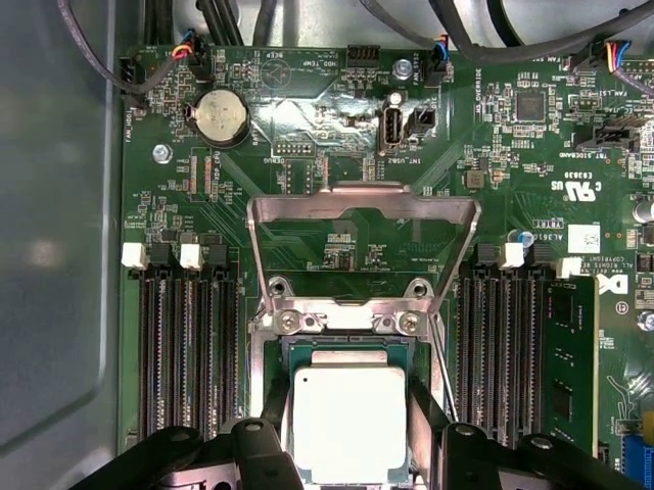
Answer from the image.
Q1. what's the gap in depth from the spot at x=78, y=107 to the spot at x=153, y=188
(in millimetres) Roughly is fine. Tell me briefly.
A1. Roughly 26 mm.

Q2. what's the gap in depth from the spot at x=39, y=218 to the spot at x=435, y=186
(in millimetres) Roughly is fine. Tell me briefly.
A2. Roughly 44 mm.

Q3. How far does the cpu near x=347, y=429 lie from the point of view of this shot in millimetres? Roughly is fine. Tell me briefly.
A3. Looks like 148 mm.

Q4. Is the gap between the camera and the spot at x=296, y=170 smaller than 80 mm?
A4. no

